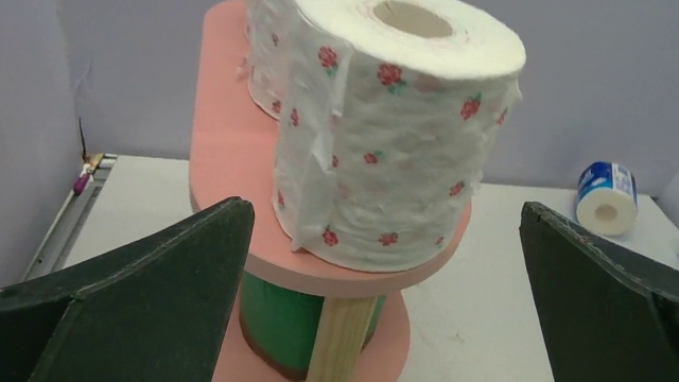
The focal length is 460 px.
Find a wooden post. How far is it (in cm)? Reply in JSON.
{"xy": [347, 313], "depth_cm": 25.6}
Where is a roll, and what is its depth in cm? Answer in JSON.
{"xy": [406, 61], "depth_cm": 17.1}
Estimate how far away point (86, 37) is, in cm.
65.6
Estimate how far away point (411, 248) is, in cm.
23.1
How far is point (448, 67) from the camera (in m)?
0.175
